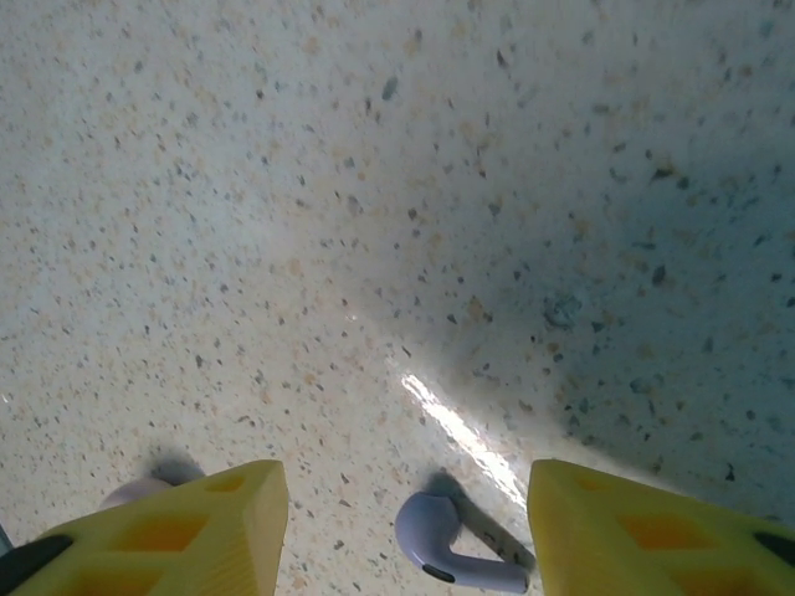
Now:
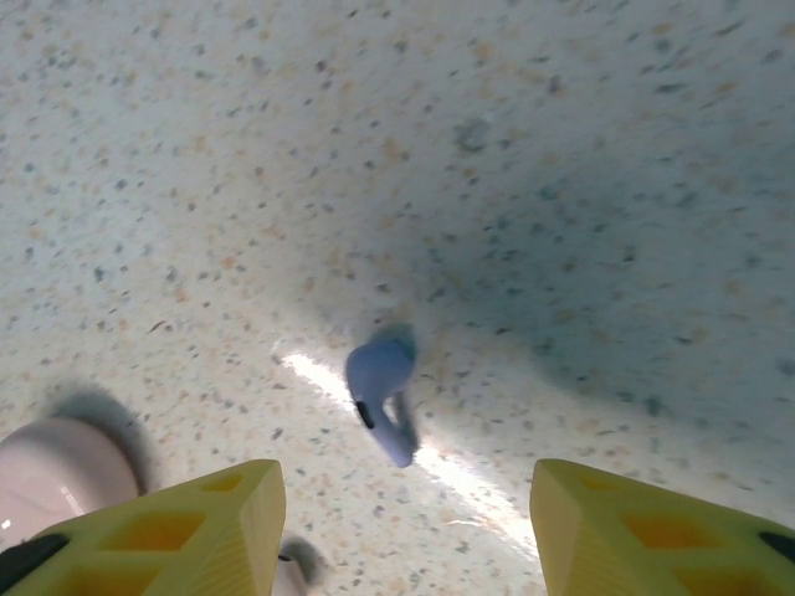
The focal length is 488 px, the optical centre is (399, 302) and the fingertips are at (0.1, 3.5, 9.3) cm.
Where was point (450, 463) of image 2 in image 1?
out of view
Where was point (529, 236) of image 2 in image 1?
[612, 425]
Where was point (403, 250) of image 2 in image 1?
[476, 408]
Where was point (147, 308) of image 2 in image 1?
[235, 401]
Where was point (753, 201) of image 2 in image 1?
out of view
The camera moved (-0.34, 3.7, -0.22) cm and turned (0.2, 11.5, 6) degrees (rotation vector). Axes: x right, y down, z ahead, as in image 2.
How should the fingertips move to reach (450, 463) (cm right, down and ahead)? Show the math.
Same point in image 1: out of view, so can't triangulate
Depth ~ 12.4 cm
Right of the camera = (x - centre x) * depth / focal length = (450 - 399) * 12.4 / 488 = 1.3 cm
Down from the camera = (y - centre y) * depth / focal length = (463 - 302) * 12.4 / 488 = 4.1 cm
Offset = (right, down, depth) - fingertips = (1.3, 4.1, 12.4) - (0.1, 3.5, 9.3) = (1.2, 0.6, 3.1) cm
Between the fingers? no
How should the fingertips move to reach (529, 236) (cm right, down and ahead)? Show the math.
Same point in image 1: (612, 425)
Lens distortion: small
With the camera's turn undone = (612, 425) rotated by (-0.2, -11.5, -6) degrees = (514, 402)
Parallax in y = 402 - 236 = 166 px
Pixels from centre = 402 - 302 = 100 px
Depth = (focal length * move down - pixels from centre * move ahead) / parallax = (488 * 3.7 - 100 * (-0.22)) / 166 = (1805.6 - (-22)) / 166 = 1827.6 / 166 = 11.0 cm
Right of the camera = (x - centre x) * depth / focal length = (529 - 399) * 11.0 / 488 = 2.9 cm
Down from the camera = (y - centre y) * depth / focal length = (236 - 302) * 11.0 / 488 = -1.5 cm
Offset = (right, down, depth) - fingertips = (2.9, -1.5, 11.0) - (0.1, 3.5, 9.3) = (2.8, -5.0, 1.7) cm
Between the fingers? no
